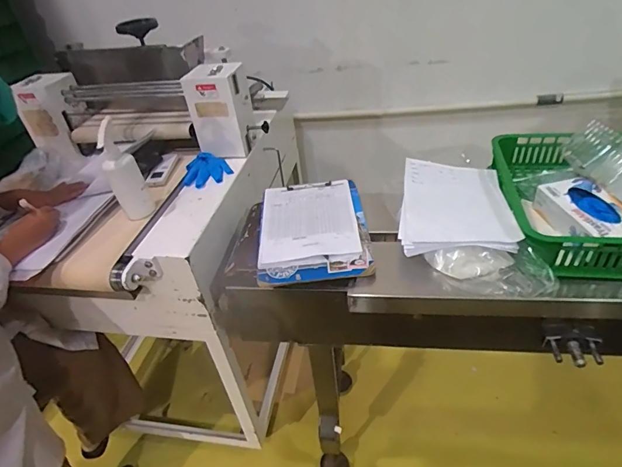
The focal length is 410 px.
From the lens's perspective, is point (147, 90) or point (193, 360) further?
point (193, 360)

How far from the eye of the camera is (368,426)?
1470 mm

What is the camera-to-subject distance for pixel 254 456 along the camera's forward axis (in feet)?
4.593

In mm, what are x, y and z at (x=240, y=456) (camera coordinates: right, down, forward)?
(-243, 768, 1408)

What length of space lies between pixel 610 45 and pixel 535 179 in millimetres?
805

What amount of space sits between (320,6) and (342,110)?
40.5cm

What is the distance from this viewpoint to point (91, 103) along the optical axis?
1.174 metres

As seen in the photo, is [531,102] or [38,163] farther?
[531,102]

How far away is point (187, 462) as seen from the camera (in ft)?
4.593

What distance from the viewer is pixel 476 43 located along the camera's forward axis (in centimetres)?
151.1

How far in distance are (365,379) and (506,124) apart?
3.727 feet

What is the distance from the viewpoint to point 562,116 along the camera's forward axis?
1.527 metres

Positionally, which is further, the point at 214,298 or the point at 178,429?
the point at 178,429

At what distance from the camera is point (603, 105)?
4.835 feet

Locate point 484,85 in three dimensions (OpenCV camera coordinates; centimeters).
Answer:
(66.8, -56.9, 157.0)

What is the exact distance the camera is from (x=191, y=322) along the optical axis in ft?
3.152

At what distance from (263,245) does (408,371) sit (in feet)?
3.284

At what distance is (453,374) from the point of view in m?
1.587

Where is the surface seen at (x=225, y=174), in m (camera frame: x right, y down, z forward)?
(-0.221, -0.152, 1.056)

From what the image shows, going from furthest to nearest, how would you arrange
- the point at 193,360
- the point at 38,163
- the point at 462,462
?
the point at 193,360, the point at 462,462, the point at 38,163

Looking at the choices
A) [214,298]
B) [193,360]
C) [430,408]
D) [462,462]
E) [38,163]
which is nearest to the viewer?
[214,298]

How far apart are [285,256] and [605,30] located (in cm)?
140.6

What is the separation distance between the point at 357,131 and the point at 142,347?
1284 mm
